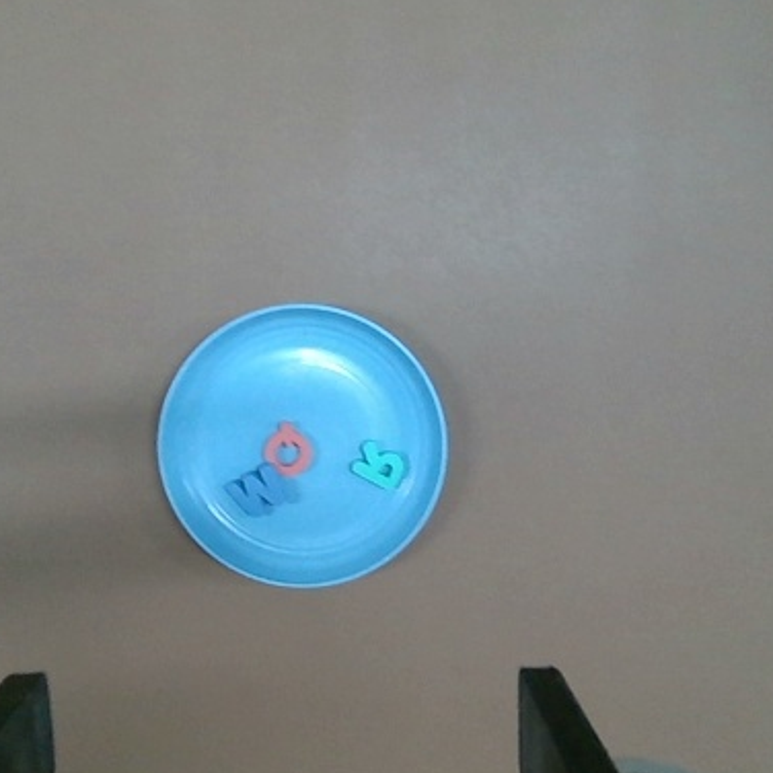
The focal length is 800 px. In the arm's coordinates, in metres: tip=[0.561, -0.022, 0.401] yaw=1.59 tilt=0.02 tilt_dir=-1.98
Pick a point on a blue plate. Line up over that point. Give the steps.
Blue plate: at (301, 434)
Spot straight below the gripper: (328, 415)
Gap right in the picture ≈ -0.019 m
Gap up in the picture ≈ -0.013 m
Picture right, in the arm's axes = (cos(yaw), sin(yaw)) = (cos(1.59), sin(1.59)) = (-0.019, 1.000)
Picture up, in the arm's axes = (-sin(yaw), cos(yaw)) = (-1.000, -0.019)
Move = gap right × picture right + gap up × picture up = -0.019 × (-0.019, 1.000) + (-0.013) × (-1.000, -0.019) = (0.013, -0.019) m
Goal = tip + move = (0.561, -0.022) + (0.013, -0.019) = (0.574, -0.041) m
Distance to move = √(0.013² + (-0.019)²) = 0.023 m
Already lined up (within 0.02 m)? 0.023 ≥ 0.02, so no
